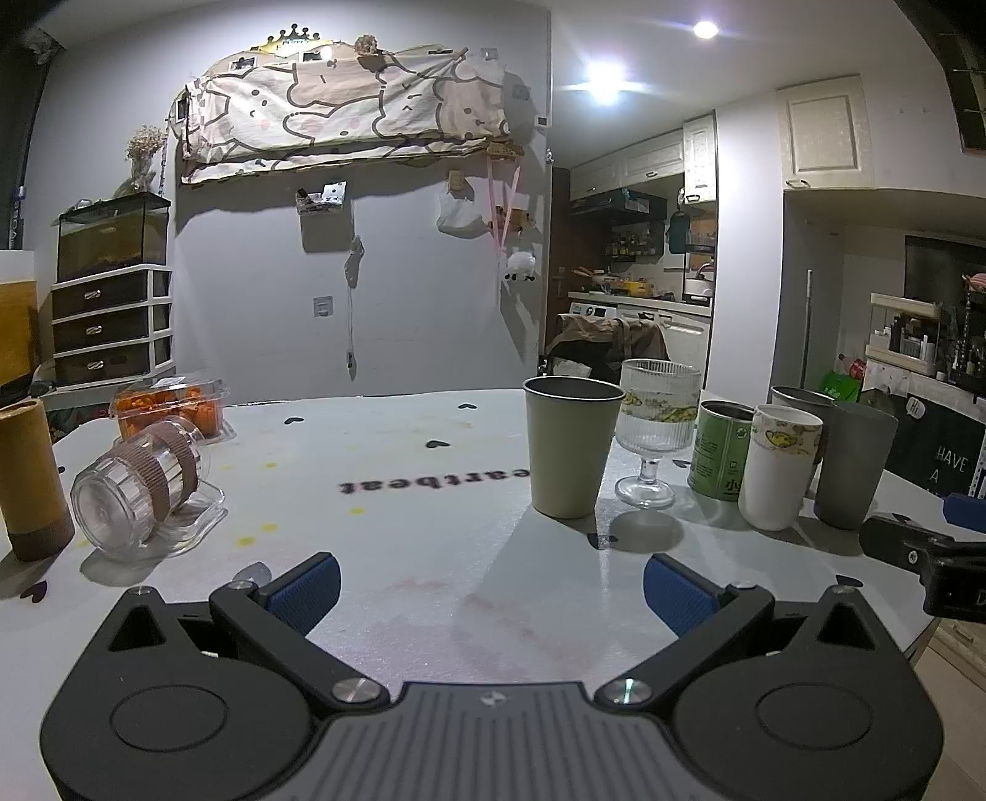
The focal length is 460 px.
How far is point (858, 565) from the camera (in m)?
0.297
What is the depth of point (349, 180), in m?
1.108
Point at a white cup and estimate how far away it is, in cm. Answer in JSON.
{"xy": [786, 435], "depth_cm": 31.8}
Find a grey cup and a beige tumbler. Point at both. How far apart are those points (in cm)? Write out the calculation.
Grey cup: at (861, 432), depth: about 32.3 cm
Beige tumbler: at (570, 413), depth: about 34.1 cm
Offset in the image plane: about 28.0 cm
Depth offset = 34.1 - 32.3 = 1.8 cm
Total distance = sqrt(offset in the image plane^2 + depth offset^2) = sqrt(28.0^2 + 1.8^2) = 28.1 cm
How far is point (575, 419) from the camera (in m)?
0.344
